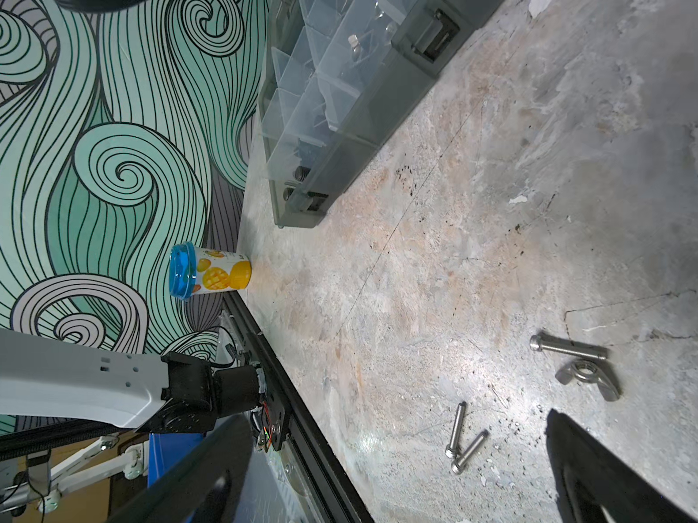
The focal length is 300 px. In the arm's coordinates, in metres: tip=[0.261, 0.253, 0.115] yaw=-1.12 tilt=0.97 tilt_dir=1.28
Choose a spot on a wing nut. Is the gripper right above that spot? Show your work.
Wing nut: pixel (587, 374)
Going straight down, the gripper lands at: (535, 375)
Gap right in the picture ≈ 0.027 m
Gap up in the picture ≈ 0.006 m
Picture right, in the arm's axes = (cos(yaw), sin(yaw)) = (cos(-1.12), sin(-1.12)) = (0.436, -0.900)
Picture up, in the arm's axes = (-sin(yaw), cos(yaw)) = (0.900, 0.436)
Move = gap right × picture right + gap up × picture up = 0.027 × (0.436, -0.900) + 0.006 × (0.900, 0.436) = (0.017, -0.022) m
New position = tip + move = (0.261, 0.253) + (0.017, -0.022) = (0.278, 0.231) m
Distance to move = √(0.017² + (-0.022)²) = 0.028 m
Lined up (within 0.02 m)? 0.028 ≥ 0.02, so no
